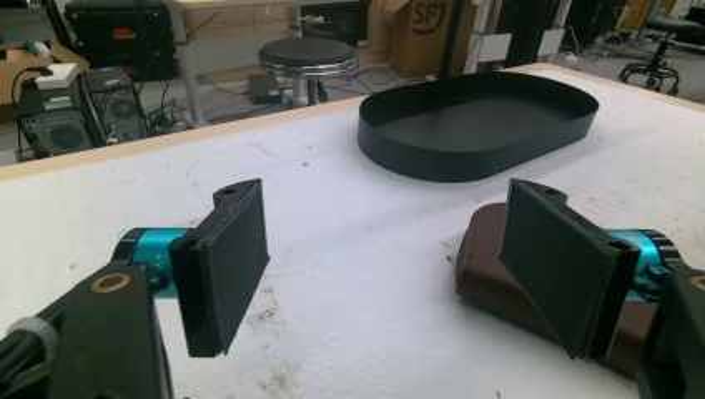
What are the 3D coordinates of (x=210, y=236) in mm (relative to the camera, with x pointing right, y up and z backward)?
(-29, -8, -73)

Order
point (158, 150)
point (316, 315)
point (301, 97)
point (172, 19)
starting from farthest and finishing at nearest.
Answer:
point (301, 97), point (172, 19), point (158, 150), point (316, 315)

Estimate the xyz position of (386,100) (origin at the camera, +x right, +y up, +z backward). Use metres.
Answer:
(0.038, 0.110, -0.402)

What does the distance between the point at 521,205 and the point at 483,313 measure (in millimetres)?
120

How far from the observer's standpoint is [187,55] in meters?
1.576

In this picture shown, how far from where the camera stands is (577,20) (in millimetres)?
3183

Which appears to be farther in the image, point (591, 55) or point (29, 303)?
point (591, 55)

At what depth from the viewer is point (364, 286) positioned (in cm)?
21.5

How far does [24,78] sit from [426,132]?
1.579 m

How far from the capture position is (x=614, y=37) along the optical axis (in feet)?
10.874

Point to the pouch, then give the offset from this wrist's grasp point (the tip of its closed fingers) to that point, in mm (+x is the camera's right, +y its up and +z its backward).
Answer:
(489, 275), offset (62, -32, -74)

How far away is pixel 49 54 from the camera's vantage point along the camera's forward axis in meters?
1.905

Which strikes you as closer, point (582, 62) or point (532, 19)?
point (532, 19)

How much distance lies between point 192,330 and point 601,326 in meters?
0.085

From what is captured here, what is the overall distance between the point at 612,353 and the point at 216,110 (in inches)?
84.39

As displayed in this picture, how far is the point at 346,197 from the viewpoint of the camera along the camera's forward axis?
289 mm

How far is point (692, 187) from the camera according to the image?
31.9 centimetres

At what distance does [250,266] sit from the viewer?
0.092 m
